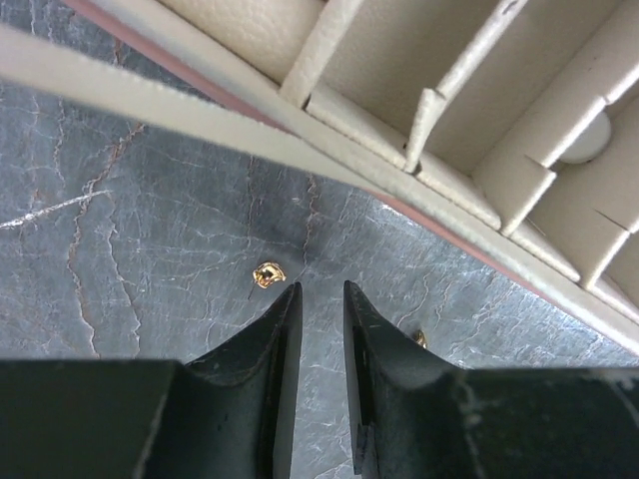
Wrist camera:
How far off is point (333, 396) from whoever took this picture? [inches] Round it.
That's 8 inches.
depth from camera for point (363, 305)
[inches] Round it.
Looks like 5 inches.
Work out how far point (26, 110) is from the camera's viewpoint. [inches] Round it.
5 inches, roughly.
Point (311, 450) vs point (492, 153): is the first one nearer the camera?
no
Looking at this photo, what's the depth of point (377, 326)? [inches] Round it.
The depth is 4 inches.
